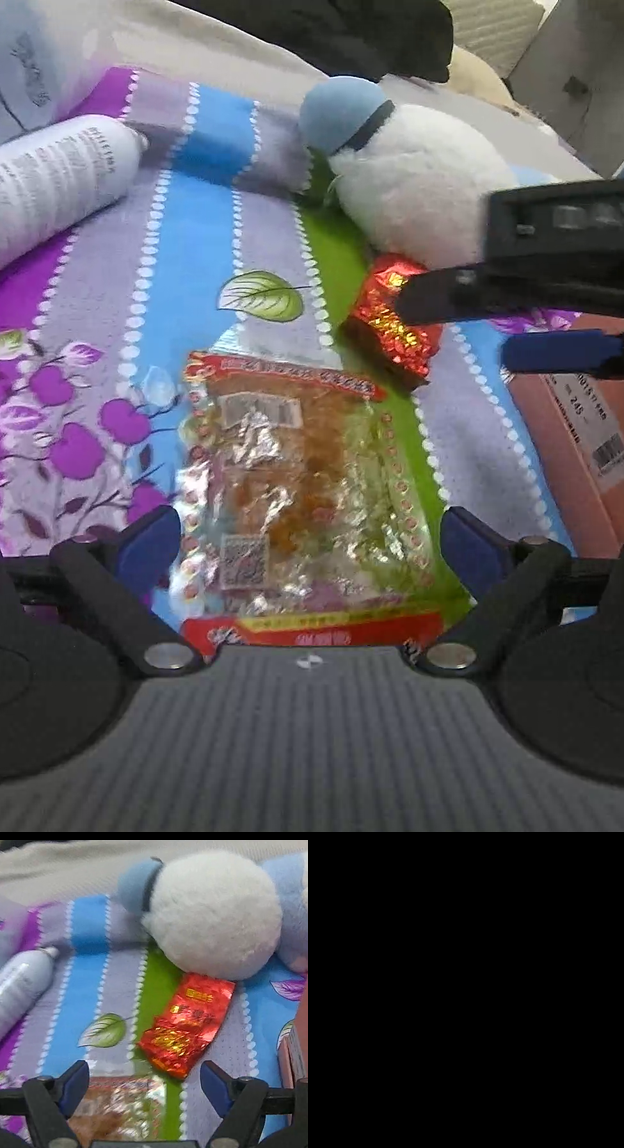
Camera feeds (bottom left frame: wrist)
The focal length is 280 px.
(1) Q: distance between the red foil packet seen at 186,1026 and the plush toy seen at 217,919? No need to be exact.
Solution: 10 cm.
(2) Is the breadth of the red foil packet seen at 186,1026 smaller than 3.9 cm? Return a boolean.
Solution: False
